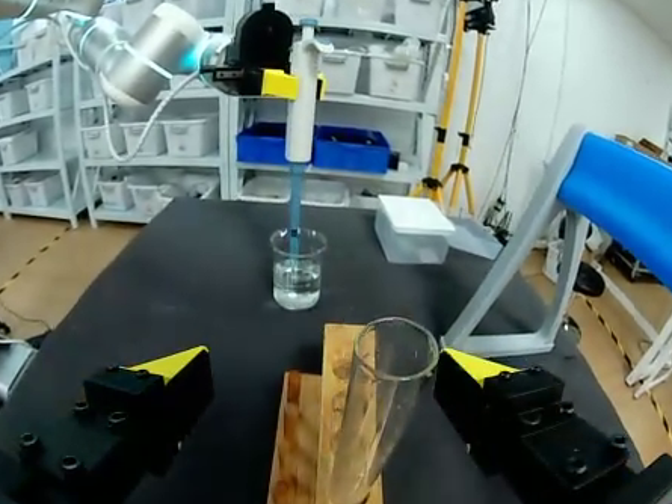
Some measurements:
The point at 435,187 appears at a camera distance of 166.9 cm.
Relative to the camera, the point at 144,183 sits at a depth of 184.1 cm.
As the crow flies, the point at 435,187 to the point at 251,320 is 152.4 cm.
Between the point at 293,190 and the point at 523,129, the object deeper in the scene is the point at 523,129.
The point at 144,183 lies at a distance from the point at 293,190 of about 199.7 cm.
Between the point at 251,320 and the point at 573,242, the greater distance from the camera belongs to the point at 251,320.
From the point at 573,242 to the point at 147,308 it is 49.3 cm.
